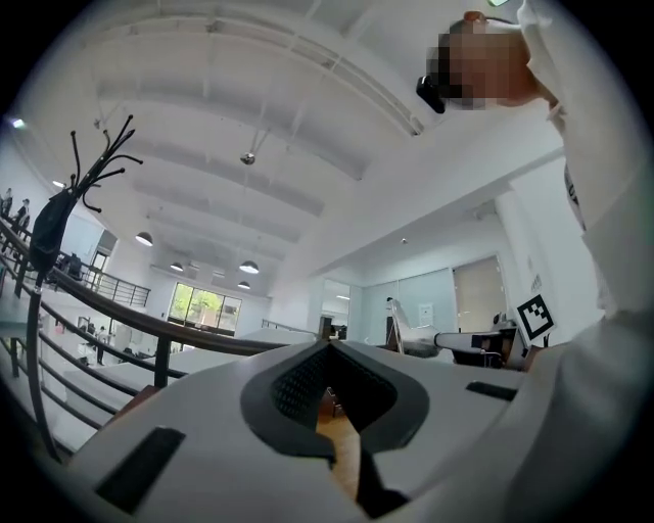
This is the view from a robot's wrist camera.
1. For the log: distance between the surface at <269, 257> and the surface at <351, 312>?
11.7 feet.
2. For the log: distance between the surface at <191, 240> and the surface at <437, 294>?
25.4 feet.
3. For the log: distance between the surface at <258, 294> and the surface at <457, 221>?
24.8 feet.
4. How far away from the viewer does the surface at <351, 312> sit?
14.0 feet.
5. Find the depth of the surface at <191, 240>.
15.4 feet.
6. Checking: how far is the surface at <457, 221> from my camera right now?
8.5 feet.
7. Ranking the surface at <258, 294> and the surface at <431, 300> by distance from the camera, which comes out farther?
The surface at <258, 294>.
8. Need the closer of the surface at <437, 294> and the surface at <269, 257> to the camera.
The surface at <437, 294>.
